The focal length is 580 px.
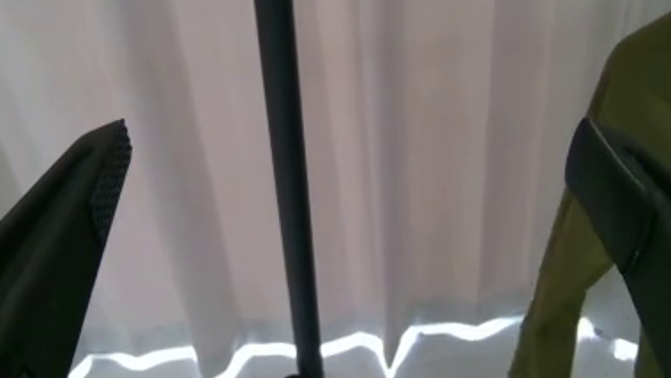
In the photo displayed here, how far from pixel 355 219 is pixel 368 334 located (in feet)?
1.030

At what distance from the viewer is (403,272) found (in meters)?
1.300

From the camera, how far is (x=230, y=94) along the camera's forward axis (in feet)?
3.307

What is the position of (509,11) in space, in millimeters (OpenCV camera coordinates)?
(285, -292, 936)

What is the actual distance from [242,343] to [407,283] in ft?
1.371

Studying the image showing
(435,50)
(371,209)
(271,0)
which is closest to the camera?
(271,0)

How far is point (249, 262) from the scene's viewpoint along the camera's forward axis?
1.270 metres

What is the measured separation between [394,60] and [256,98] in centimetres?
25.1

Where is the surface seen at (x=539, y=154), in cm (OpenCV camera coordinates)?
(39.4, -6.8, 112.8)

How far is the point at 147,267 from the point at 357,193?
1.556 ft

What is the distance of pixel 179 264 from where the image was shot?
3.848 feet

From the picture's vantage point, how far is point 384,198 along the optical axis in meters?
1.148

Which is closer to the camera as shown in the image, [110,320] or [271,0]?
[271,0]

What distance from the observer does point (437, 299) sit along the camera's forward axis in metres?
1.376

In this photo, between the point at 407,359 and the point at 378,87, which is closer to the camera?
the point at 378,87

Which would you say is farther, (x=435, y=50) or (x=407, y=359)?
(x=407, y=359)

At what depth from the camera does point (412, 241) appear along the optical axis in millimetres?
1259

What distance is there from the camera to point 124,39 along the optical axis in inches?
35.53

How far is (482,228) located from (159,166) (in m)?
0.672

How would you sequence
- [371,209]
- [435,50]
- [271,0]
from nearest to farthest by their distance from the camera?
[271,0], [435,50], [371,209]

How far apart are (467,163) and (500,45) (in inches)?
9.92

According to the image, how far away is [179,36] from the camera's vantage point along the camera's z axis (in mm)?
930

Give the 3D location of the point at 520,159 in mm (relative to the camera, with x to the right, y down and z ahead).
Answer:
(357, -58, 1130)
